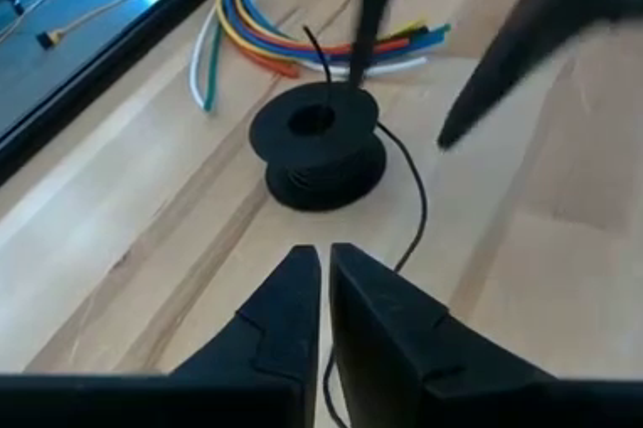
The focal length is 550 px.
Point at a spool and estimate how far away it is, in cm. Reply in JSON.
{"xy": [313, 140], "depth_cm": 27.1}
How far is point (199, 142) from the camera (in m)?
0.355
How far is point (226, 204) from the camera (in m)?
0.306
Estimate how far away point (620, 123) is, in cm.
26.6
